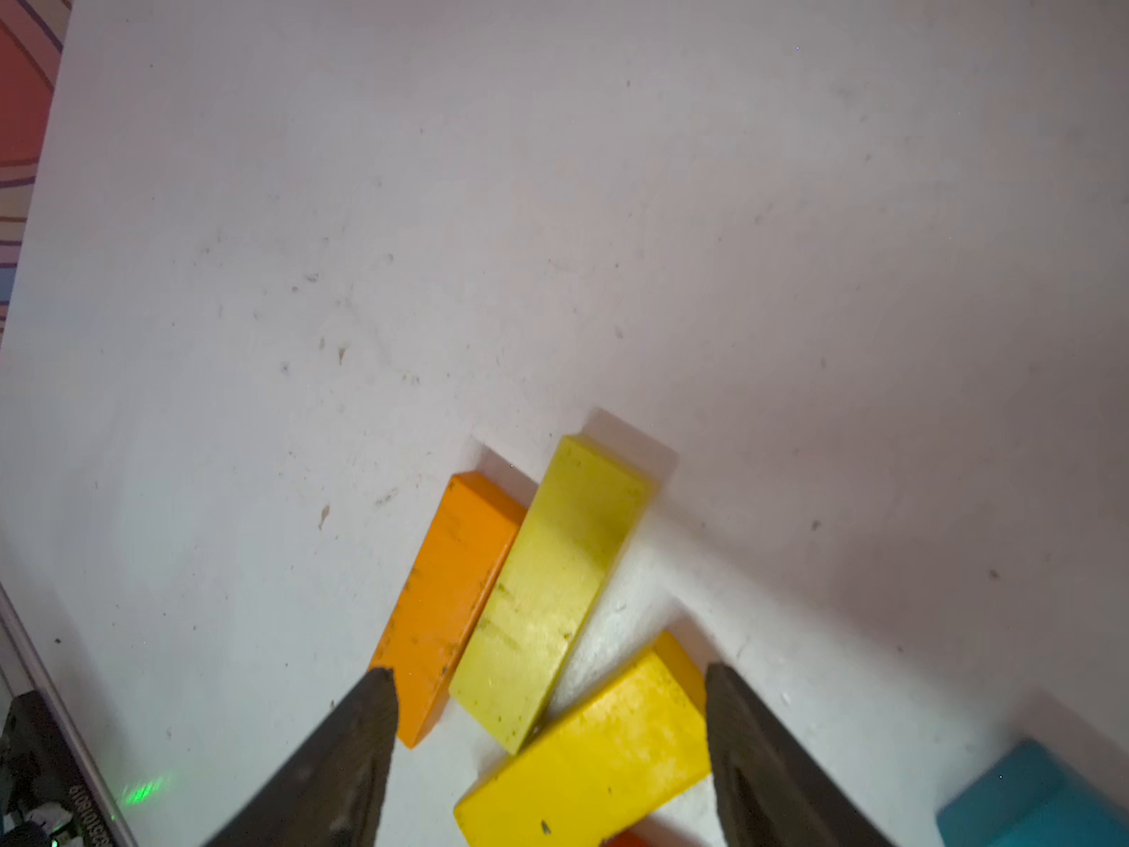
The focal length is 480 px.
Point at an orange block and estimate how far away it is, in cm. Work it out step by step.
Location: (447, 601)
Edge pixels: (401, 592), (477, 625)
Size in pixels = √((477 - 401)² + (625 - 592)²) = 83 px
True size ≈ 2.9 cm
Depth = focal length · true size / size in pixels = 480 · 2.9 / 83 = 16.8 cm
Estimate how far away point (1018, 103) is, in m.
0.108
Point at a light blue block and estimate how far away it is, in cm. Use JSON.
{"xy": [1022, 800], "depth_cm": 9.7}
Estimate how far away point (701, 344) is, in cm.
13.7
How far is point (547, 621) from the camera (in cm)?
14.4
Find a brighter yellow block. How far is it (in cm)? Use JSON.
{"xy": [597, 756], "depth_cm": 13.5}
